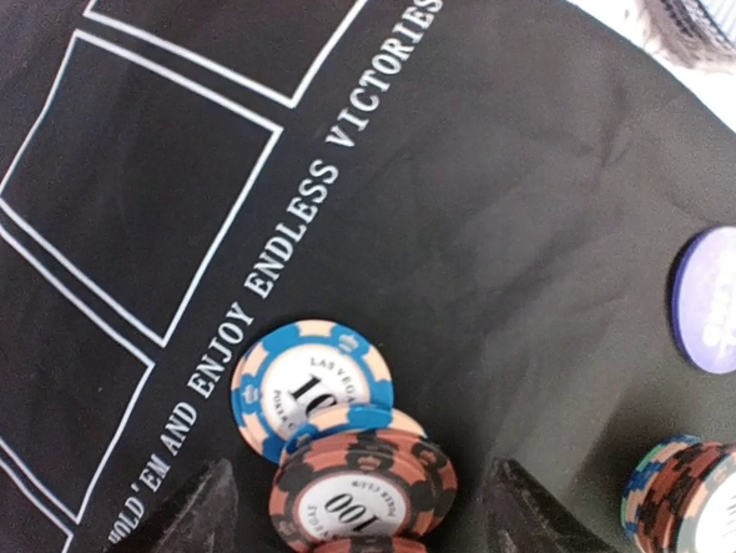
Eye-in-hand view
- point <361, 280> observed depth: 0.110 m
- sensor-to-point <422, 155> distance: 0.109 m
- depth of point <227, 342>: 0.111 m
- distance camera to point <545, 413>: 0.106 m
- point <312, 237> depth estimate: 0.110 m
- point <144, 80> z-depth: 0.112 m
- point <227, 342> / point <144, 80> distance: 0.086 m
